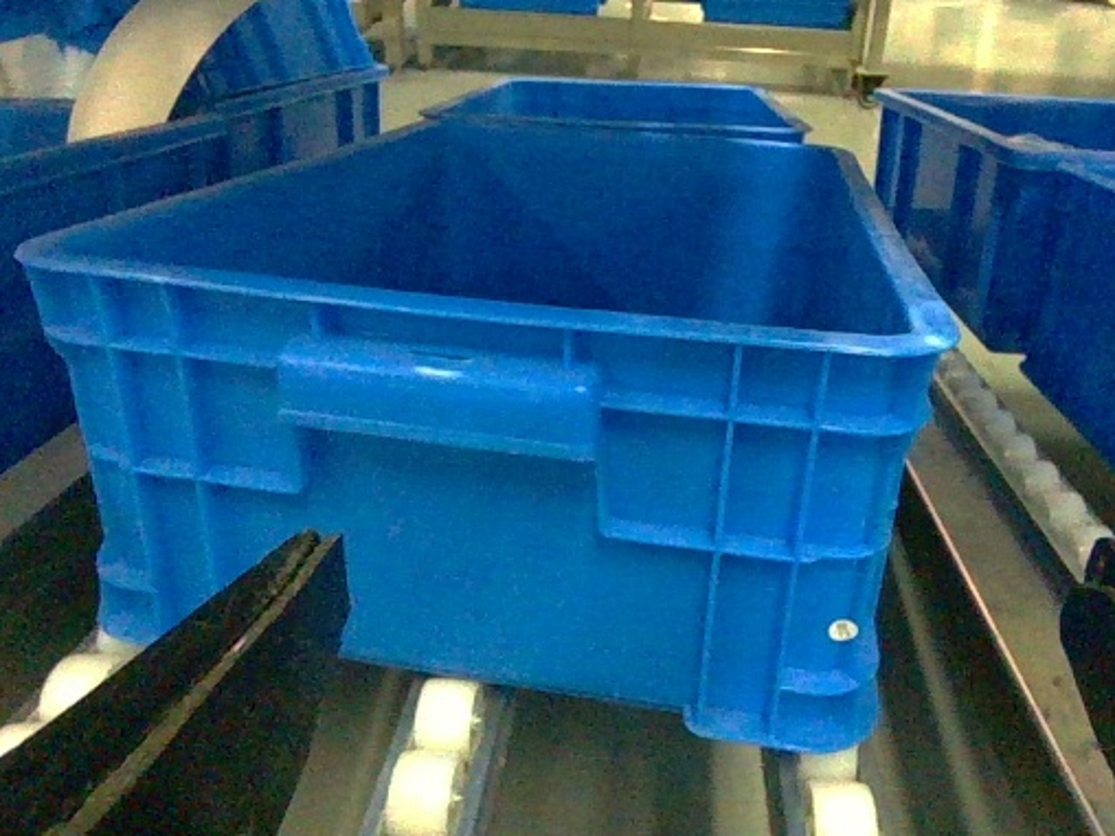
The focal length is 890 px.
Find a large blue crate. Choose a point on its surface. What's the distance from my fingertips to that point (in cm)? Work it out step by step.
Where the fingertips would meet: pixel (714, 537), depth: about 10.0 cm
Large blue crate: pixel (591, 378), depth: about 28.0 cm
Forward = object depth - fingertip depth = 28.0 - 10.0 = 18.0 cm
Right of the fingertips: about -2.3 cm
Down from the fingertips: about -1.0 cm
Straight-line distance = sqrt(forward^2 + right^2 + down^2) = sqrt(18.0^2 + (-2.3)^2 + (-1.0)^2) = 18.2 cm
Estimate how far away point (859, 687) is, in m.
0.327
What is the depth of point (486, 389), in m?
0.279
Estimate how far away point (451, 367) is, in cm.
28.2
